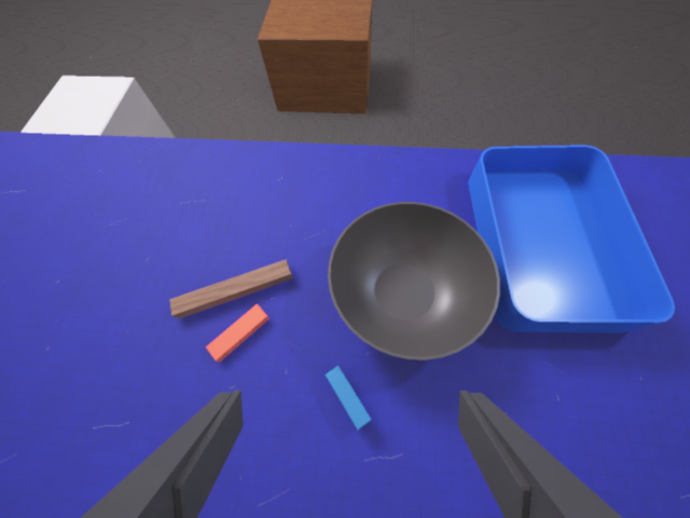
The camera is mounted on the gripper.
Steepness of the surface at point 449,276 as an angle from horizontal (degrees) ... 40°
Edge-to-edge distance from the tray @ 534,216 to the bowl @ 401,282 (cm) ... 2.0cm
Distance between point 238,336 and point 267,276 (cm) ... 8.4cm
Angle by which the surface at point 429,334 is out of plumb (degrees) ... 46°
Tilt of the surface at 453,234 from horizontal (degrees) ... 65°
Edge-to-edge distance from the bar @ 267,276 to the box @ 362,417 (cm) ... 13.7cm
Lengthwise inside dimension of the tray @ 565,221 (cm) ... 25.3cm
